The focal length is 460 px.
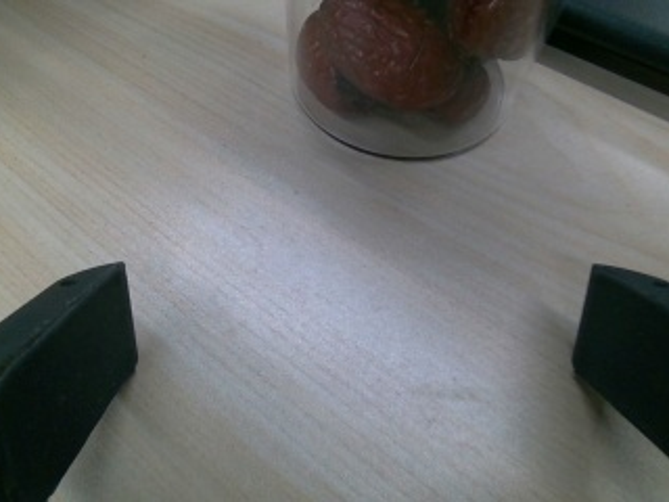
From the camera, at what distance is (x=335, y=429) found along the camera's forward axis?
0.090m

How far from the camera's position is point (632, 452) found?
91 millimetres

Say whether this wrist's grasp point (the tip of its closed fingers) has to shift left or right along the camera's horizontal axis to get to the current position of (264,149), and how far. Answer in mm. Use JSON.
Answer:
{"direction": "left", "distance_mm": 22}

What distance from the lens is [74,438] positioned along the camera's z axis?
0.066 metres

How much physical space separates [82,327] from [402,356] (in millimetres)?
62

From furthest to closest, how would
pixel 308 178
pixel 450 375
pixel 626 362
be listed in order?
1. pixel 308 178
2. pixel 450 375
3. pixel 626 362

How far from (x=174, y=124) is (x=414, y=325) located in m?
0.084

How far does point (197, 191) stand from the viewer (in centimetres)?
11.5

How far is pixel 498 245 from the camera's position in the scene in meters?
0.111

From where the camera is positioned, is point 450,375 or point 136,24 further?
point 136,24

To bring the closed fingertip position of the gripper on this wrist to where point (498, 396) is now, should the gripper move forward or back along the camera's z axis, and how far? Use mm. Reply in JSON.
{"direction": "back", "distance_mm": 18}

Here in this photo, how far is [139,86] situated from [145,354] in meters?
0.081

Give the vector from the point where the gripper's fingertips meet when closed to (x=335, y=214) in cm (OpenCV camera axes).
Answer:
(-0.3, -1.5, 0.1)

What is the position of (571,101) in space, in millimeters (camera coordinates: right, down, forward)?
(68, -43, 133)

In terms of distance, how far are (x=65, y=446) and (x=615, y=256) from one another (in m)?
0.119

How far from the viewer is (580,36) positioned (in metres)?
0.134

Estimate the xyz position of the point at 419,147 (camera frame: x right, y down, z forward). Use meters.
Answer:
(0.022, -0.027, 0.118)

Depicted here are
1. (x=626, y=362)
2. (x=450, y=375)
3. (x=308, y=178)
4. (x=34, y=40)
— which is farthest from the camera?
(x=34, y=40)

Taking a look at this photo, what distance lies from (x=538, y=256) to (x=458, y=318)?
0.086ft

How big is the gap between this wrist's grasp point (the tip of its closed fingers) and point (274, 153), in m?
0.039

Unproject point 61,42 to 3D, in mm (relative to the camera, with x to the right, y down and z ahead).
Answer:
(-86, -66, 138)

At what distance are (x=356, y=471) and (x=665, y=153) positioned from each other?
0.380 ft

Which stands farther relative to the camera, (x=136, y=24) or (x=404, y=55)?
(x=136, y=24)

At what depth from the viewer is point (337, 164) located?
0.395 ft

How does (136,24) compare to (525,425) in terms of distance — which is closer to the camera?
(525,425)

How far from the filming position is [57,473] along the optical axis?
63 mm

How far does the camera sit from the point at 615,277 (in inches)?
3.00
